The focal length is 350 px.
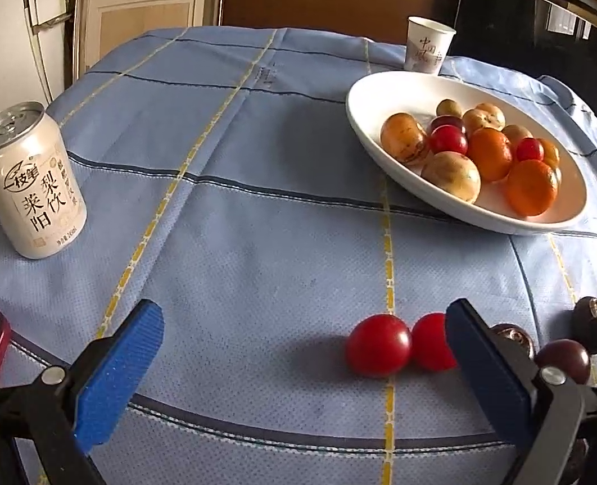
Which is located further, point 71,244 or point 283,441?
point 71,244

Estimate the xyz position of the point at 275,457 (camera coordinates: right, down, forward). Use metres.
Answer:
(-0.011, 0.099, 0.135)

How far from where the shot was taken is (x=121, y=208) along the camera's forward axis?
0.226 metres

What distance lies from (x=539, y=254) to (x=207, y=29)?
1.951 feet

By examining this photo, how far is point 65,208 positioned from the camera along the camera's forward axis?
0.182 m

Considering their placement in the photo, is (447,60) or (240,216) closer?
(240,216)

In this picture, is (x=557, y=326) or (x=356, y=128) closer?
(x=557, y=326)

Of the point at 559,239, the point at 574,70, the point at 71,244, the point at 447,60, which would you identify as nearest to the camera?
the point at 71,244

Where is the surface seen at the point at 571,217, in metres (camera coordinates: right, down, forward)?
(0.222, -0.014, 0.217)

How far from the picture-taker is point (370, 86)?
319mm

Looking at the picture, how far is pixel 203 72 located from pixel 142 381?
36.7 centimetres

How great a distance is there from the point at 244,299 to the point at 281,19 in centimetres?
121.6

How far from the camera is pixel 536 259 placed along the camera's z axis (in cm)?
22.6

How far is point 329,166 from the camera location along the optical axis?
27.5 centimetres

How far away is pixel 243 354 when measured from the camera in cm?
17.0

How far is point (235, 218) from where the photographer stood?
230 mm

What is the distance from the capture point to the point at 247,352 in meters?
0.171

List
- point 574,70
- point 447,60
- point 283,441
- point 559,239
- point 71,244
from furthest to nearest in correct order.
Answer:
point 574,70 > point 447,60 > point 559,239 > point 71,244 > point 283,441

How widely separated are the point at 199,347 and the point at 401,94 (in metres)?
0.325

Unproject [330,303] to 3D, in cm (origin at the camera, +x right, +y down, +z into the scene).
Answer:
(1.8, 3.5, 19.3)

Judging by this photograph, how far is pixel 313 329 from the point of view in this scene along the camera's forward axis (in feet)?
0.598

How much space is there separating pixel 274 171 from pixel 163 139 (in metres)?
0.109

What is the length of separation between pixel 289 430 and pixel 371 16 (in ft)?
4.271
